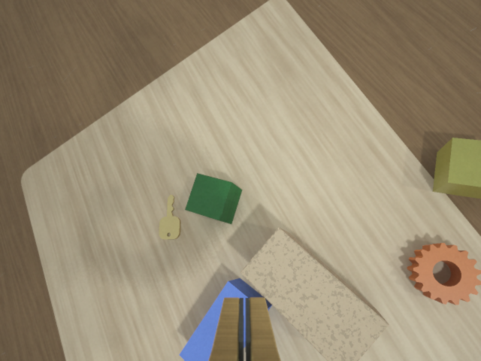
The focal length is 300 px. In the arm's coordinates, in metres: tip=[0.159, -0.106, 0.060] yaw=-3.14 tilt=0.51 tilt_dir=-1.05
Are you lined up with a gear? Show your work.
Gear: pixel (457, 267)
Going straight down, the gripper lands at: (281, 287)
Offset right in the image ≈ 0.121 m
Offset up in the image ≈ 0.013 m
Image right, in the arm's axes = (cos(yaw), sin(yaw)) = (cos(-3.14), sin(-3.14)) = (-1.000, -0.002)
Image up, in the arm's axes = (-sin(yaw), cos(yaw)) = (0.002, -1.000)
Move = offset right · image right + offset up · image up = 0.121 · (-1.000, -0.002) + 0.013 · (0.002, -1.000) = (-0.121, -0.013) m
Goal = tip + move = (0.159, -0.106) + (-0.121, -0.013) = (0.038, -0.119) m
Distance to move = √((-0.121)² + (-0.013)²) = 0.122 m
Lined up (within 0.02 m)? 0.122 ≥ 0.02, so no
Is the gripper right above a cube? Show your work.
Cube: pixel (213, 198)
Going straight down, the gripper lands at: (281, 287)
Offset right in the image ≈ -0.061 m
Offset up in the image ≈ 0.069 m
Image right, in the arm's axes = (cos(yaw), sin(yaw)) = (cos(-3.14), sin(-3.14)) = (-1.000, -0.002)
Image up, in the arm's axes = (-sin(yaw), cos(yaw)) = (0.002, -1.000)
Move = offset right · image right + offset up · image up = -0.061 · (-1.000, -0.002) + 0.069 · (0.002, -1.000) = (0.061, -0.069) m
Goal = tip + move = (0.159, -0.106) + (0.061, -0.069) = (0.220, -0.175) m
Distance to move = √(0.061² + (-0.069)²) = 0.092 m
Lined up (within 0.02 m)? 0.092 ≥ 0.02, so no
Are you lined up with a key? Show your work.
Key: pixel (170, 222)
Going straight down, the gripper lands at: (281, 287)
Offset right in the image ≈ -0.121 m
Offset up in the image ≈ 0.052 m
Image right, in the arm's axes = (cos(yaw), sin(yaw)) = (cos(-3.14), sin(-3.14)) = (-1.000, -0.002)
Image up, in the arm's axes = (-sin(yaw), cos(yaw)) = (0.002, -1.000)
Move = offset right · image right + offset up · image up = -0.121 · (-1.000, -0.002) + 0.052 · (0.002, -1.000) = (0.121, -0.052) m
Goal = tip + move = (0.159, -0.106) + (0.121, -0.052) = (0.280, -0.158) m
Distance to move = √(0.121² + (-0.052)²) = 0.132 m
Lined up (within 0.02 m)? 0.132 ≥ 0.02, so no
